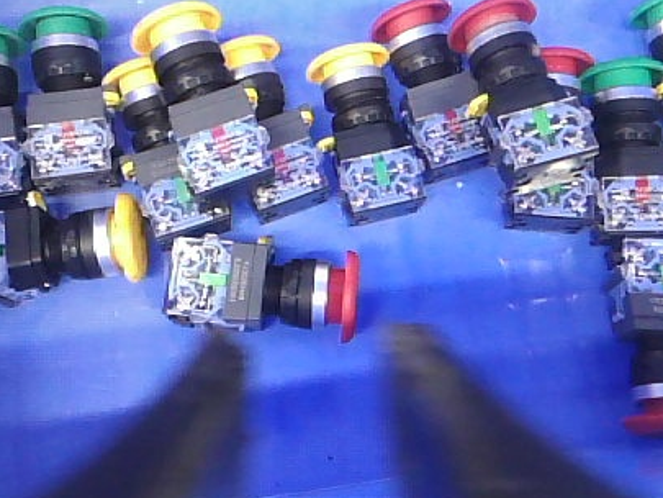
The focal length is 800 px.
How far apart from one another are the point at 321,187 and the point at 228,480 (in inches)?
9.77

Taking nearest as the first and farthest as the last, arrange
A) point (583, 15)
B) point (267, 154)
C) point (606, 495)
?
point (606, 495), point (267, 154), point (583, 15)

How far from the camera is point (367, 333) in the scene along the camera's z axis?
352mm

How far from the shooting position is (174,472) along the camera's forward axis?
8.6cm

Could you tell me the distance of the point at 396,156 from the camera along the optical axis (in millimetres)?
340

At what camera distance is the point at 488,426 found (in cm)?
9.8

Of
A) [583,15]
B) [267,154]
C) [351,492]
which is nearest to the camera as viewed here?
[267,154]

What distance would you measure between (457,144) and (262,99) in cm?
8.6

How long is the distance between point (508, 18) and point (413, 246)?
0.347 ft

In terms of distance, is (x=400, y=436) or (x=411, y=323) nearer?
(x=400, y=436)

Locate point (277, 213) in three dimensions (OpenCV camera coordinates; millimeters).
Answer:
(-24, -15, 349)

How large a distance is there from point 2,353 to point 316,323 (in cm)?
13.4

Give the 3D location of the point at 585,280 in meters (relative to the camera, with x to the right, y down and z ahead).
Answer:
(0.111, 0.014, 0.358)

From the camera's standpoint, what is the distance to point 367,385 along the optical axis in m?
0.35

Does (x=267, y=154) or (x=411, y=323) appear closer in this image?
(x=267, y=154)

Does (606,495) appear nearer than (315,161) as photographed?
Yes

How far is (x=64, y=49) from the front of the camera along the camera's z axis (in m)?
0.34

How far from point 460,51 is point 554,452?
28.6 centimetres

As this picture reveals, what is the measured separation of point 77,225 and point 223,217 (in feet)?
0.19

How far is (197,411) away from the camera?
0.339ft

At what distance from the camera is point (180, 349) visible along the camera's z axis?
0.34 meters

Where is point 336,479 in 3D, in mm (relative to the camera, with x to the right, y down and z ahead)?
(2, 95, 341)

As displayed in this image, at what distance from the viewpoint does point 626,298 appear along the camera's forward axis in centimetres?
33.2
